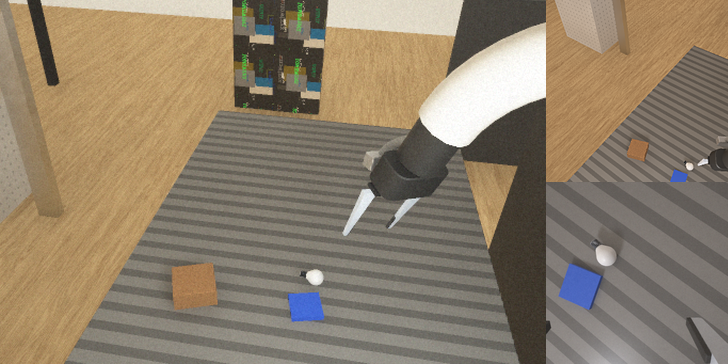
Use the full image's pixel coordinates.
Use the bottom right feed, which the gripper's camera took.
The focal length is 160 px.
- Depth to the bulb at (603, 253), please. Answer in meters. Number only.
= 0.210
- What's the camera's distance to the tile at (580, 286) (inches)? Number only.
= 9.3
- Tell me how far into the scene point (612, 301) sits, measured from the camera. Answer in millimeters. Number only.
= 237
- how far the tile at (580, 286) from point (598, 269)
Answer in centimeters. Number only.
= 3.6
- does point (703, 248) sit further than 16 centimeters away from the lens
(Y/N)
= Y
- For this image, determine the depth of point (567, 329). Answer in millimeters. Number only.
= 250
